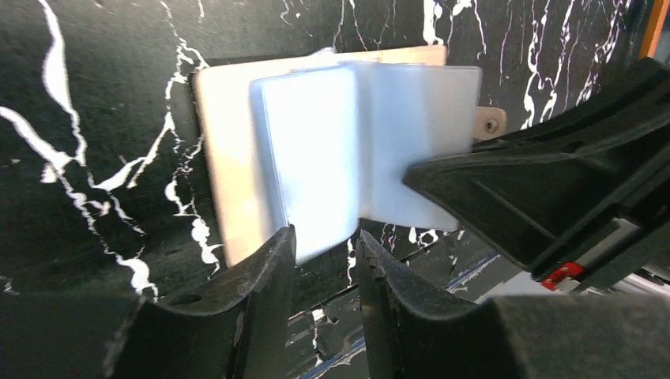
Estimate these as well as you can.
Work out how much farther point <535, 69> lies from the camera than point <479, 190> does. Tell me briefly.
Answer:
My estimate is 5.0 in.
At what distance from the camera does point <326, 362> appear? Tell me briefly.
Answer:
I'd estimate 11.1 in.
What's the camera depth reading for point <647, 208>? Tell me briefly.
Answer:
It's about 5.4 in away.
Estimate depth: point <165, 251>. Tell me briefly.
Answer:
The camera is 6.6 in from point <165, 251>.
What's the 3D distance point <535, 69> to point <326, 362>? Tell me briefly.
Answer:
approx 12.3 in
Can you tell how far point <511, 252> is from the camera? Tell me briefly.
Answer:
Approximately 6.9 in.
